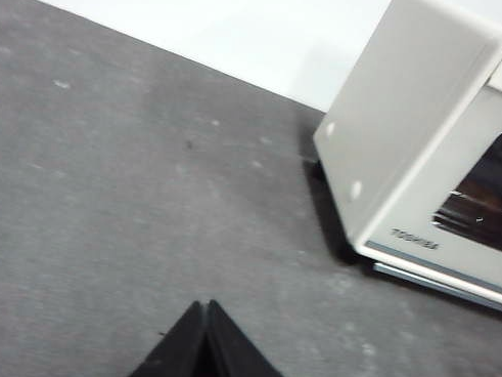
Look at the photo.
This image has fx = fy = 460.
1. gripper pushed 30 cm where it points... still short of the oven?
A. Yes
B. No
B
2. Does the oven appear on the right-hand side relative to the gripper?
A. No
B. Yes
B
